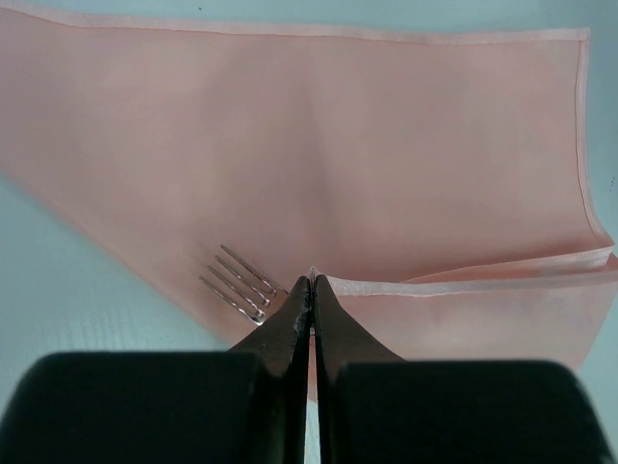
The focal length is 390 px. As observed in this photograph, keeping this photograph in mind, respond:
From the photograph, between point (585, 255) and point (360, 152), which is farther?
point (585, 255)

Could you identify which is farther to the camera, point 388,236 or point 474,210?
point 474,210

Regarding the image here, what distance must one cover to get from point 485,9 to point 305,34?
0.518ft

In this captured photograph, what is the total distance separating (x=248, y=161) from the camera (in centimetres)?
23.1

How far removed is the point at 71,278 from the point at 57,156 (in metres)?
0.06

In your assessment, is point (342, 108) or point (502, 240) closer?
point (342, 108)

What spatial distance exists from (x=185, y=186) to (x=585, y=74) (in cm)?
34.2

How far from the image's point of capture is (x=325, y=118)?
0.822 feet

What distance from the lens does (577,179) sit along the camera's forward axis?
0.31 m

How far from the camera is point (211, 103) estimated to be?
9.04 inches

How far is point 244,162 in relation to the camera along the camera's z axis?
0.23m

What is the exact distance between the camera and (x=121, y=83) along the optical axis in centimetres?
21.6

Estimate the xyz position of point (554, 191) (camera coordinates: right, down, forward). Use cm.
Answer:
(19.0, -3.1, 30.0)

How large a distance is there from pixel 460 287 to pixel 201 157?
0.19 meters

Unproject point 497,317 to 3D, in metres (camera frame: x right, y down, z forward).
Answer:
(0.131, 0.060, 0.271)

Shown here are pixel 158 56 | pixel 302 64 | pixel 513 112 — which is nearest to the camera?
pixel 158 56

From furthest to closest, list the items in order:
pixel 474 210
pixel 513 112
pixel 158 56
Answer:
1. pixel 513 112
2. pixel 474 210
3. pixel 158 56

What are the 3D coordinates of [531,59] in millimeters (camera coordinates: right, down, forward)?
(179, -139, 313)

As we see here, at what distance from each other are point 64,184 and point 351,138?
0.17 m

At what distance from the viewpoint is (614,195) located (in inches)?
12.62

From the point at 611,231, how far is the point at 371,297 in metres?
0.22

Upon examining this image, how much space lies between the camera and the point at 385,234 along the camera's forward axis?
25.1 cm

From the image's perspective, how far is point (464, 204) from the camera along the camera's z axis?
273 millimetres
